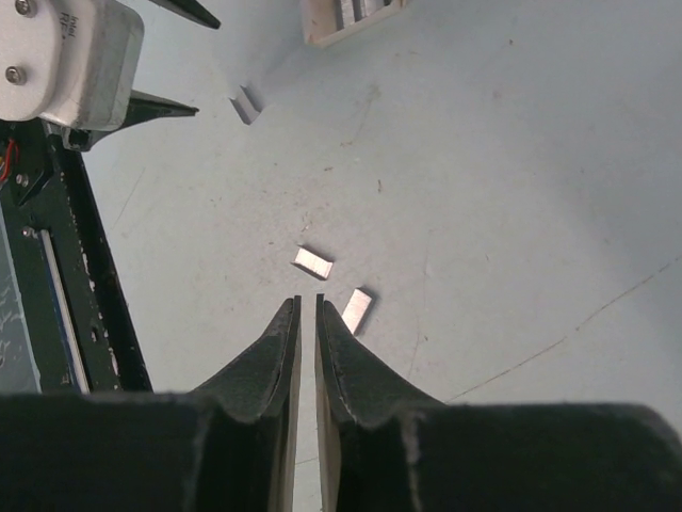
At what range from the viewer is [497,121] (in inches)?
9.34

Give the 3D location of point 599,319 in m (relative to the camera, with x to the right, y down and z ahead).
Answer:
(0.115, 0.028, 0.212)

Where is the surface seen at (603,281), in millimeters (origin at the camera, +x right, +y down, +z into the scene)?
(117, 11, 211)

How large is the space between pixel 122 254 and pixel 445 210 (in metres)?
0.281

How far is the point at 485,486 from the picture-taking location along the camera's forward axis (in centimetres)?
3.0

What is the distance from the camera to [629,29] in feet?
0.693

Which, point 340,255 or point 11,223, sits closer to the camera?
point 340,255

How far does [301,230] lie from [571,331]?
0.526ft

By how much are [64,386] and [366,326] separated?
1.042 feet

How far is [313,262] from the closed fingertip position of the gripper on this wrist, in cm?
13.8

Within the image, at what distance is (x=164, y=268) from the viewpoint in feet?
1.170

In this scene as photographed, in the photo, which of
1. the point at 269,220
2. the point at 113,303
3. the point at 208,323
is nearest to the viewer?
the point at 269,220

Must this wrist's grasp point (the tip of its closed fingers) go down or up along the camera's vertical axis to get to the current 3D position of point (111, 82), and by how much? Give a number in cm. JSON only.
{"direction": "up", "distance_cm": 7.3}

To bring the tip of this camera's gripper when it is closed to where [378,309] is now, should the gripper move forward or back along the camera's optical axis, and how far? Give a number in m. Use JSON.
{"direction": "forward", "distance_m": 0.115}

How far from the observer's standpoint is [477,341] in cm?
23.7

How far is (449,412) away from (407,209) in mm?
230

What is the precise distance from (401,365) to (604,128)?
0.152m

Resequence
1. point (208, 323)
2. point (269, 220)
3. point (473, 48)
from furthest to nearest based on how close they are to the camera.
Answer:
point (208, 323) > point (269, 220) > point (473, 48)

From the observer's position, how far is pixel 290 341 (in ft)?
0.339

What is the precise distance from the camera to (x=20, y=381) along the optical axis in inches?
17.85

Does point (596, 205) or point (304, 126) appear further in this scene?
point (304, 126)

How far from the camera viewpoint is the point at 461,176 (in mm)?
245

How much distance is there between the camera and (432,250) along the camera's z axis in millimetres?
251

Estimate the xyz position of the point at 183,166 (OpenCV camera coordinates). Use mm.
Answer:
(-123, -69, 352)

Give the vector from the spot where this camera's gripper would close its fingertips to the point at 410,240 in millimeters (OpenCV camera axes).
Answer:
(49, -25, 108)

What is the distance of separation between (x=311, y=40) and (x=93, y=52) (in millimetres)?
171

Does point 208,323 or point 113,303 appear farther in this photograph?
point 113,303
